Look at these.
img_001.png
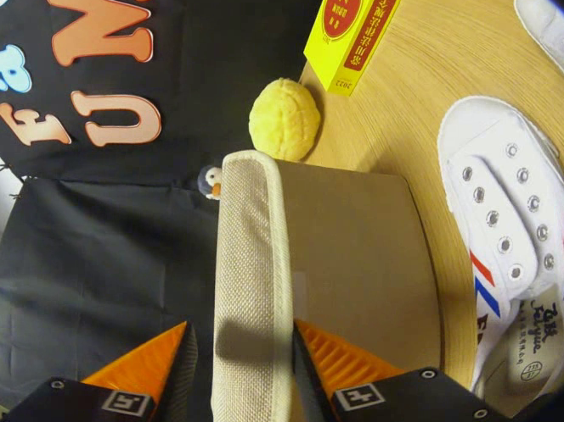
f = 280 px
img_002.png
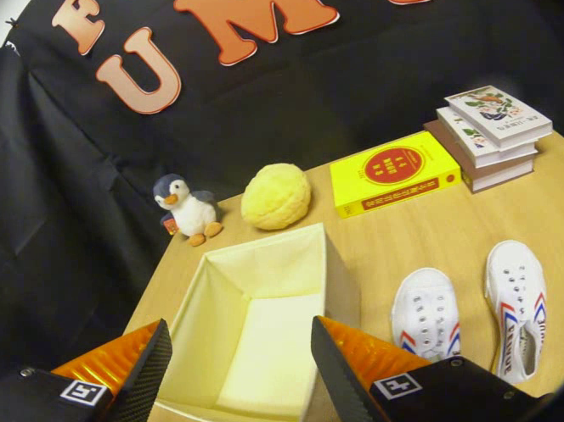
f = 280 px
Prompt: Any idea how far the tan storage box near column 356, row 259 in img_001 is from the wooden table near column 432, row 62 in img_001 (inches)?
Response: 9

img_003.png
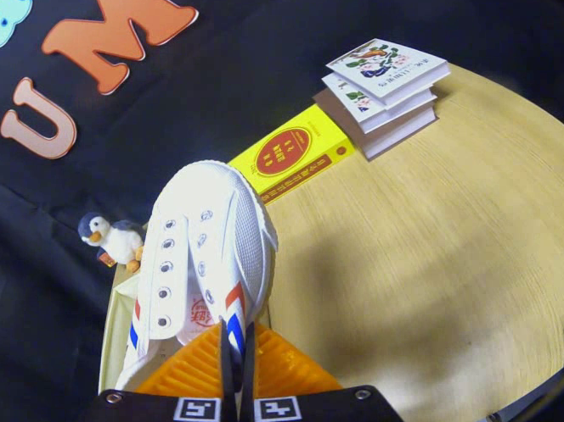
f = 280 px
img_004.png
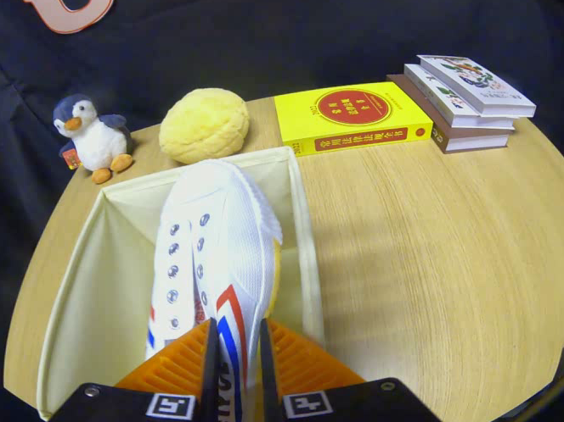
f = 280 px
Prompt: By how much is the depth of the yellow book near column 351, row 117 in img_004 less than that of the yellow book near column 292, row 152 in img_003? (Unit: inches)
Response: 3

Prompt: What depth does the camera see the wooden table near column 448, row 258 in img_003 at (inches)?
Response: 11

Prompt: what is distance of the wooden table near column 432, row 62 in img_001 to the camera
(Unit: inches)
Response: 8

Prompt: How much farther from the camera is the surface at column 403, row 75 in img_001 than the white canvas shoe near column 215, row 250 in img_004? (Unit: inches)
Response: 4

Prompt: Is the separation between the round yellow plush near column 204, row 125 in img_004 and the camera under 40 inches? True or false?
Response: true

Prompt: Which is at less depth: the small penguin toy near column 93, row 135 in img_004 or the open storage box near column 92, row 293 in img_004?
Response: open storage box

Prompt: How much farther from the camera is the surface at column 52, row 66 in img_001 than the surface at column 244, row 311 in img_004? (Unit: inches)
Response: 14

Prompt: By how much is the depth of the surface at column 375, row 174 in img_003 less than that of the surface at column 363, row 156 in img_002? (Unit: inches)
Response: 8

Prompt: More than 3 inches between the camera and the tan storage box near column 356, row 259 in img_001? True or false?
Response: true

